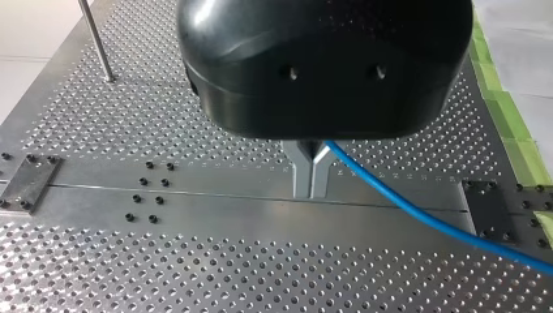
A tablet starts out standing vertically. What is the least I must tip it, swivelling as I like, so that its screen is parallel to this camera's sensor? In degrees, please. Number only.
48
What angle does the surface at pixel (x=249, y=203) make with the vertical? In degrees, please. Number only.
90
